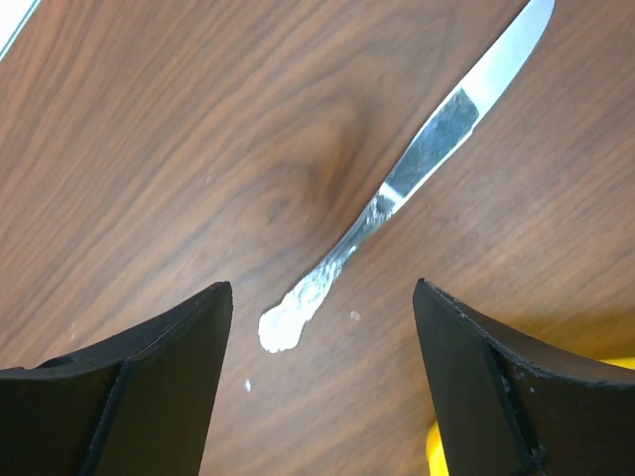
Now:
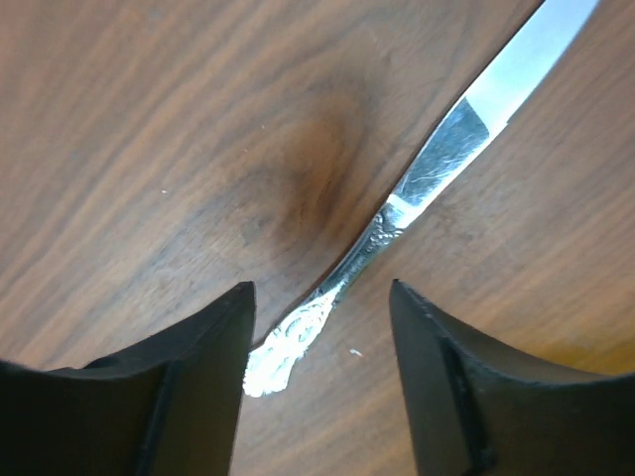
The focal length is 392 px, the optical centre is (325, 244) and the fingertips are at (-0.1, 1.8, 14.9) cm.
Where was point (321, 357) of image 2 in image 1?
[327, 318]
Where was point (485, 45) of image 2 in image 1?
[456, 68]
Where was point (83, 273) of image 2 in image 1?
[142, 243]
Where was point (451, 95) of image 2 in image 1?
[430, 107]
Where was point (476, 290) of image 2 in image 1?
[453, 265]
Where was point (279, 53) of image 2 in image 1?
[299, 75]
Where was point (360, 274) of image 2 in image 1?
[358, 248]
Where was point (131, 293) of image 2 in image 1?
[177, 260]
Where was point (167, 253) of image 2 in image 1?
[207, 228]
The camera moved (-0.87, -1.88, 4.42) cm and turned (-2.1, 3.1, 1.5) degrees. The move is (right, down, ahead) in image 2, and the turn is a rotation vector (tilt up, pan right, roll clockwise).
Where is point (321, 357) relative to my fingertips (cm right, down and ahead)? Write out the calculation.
Match in image 1: (327, 318)
Lens distortion: small
Corrected for the turn = (327, 318) rotated by (2.1, -3.1, -1.5) degrees = (308, 303)
Disparity in y = 303 - 357 = -54 px
Pixels from centre = 303 - 244 = 59 px
Depth = (focal length * move down - pixels from centre * move ahead) / disparity = (392 * (-1.88) - 59 * 4.42) / (-54) = (-736.96 - 260.78) / (-54) = -997.74 / (-54) = 18.5 cm
Right of the camera = (x - centre x) * depth / focal length = (321 - 325) * 18.5 / 392 = -0.2 cm
Down from the camera = (y - centre y) * depth / focal length = (357 - 244) * 18.5 / 392 = 5.3 cm
Offset = (right, down, depth) - fingertips = (-0.2, 5.3, 18.5) - (-0.1, 1.8, 14.9) = (-0.1, 3.5, 3.6) cm
Between the fingers? no
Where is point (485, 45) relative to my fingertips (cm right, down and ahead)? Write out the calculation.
Match in image 1: (456, 68)
Lens distortion: small
Corrected for the turn = (456, 68) rotated by (2.1, -3.1, -1.5) degrees = (430, 50)
Disparity in x = 430 - 485 = -55 px
Pixels from centre = 430 - 325 = 105 px
Depth = (focal length * move right - pixels from centre * move ahead) / disparity = (392 * (-0.87) - 105 * 4.42) / (-55) = (-341.04 - 464.1) / (-55) = -805.14 / (-55) = 14.6 cm
Right of the camera ≈ 6.1 cm
Down from the camera ≈ -7.5 cm
Offset = (right, down, depth) - fingertips = (6.1, -7.5, 14.6) - (-0.1, 1.8, 14.9) = (6.2, -9.3, -0.3) cm
Between the fingers? no
